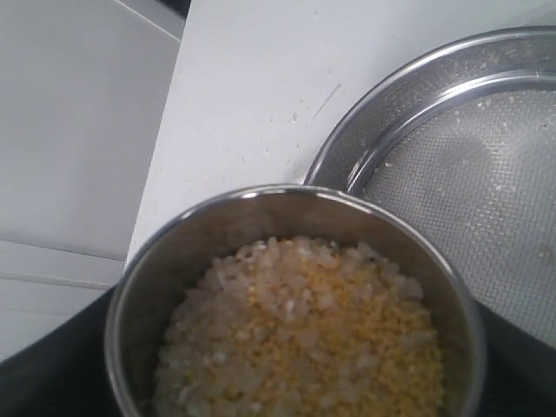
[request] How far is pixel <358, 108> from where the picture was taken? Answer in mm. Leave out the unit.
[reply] 265
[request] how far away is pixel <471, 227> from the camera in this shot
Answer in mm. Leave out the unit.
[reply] 235
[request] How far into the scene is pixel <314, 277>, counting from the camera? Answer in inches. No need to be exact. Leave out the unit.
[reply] 4
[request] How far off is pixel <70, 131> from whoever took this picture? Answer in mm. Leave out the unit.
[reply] 889
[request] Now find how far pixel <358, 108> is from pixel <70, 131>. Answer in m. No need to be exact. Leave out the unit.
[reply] 0.79
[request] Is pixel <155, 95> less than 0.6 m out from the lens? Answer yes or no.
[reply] no
